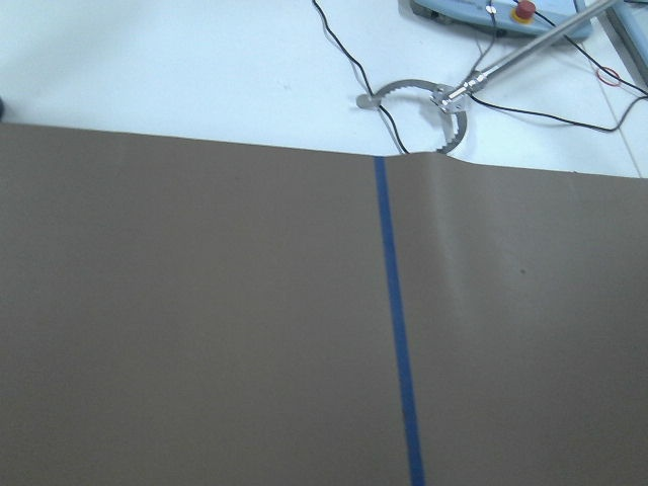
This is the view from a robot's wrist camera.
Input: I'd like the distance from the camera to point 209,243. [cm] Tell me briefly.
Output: I'd say 40.2 centimetres.
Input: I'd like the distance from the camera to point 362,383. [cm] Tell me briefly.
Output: I'd say 35.3 centimetres.
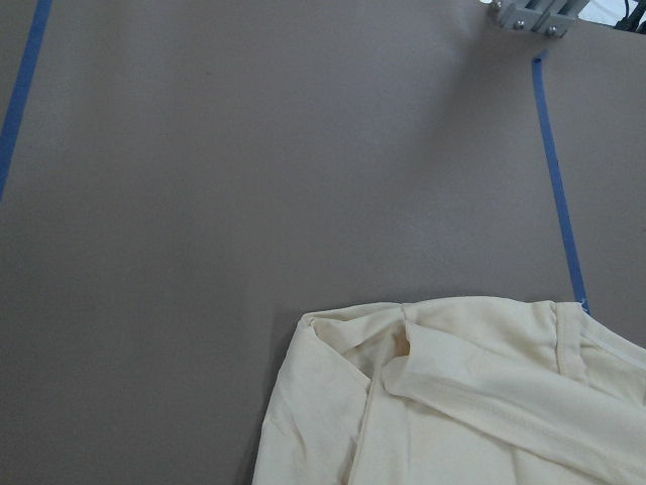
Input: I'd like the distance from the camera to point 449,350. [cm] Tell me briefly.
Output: I'd say 30.4 centimetres.
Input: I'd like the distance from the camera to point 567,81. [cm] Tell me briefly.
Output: I'd say 41.6 centimetres.
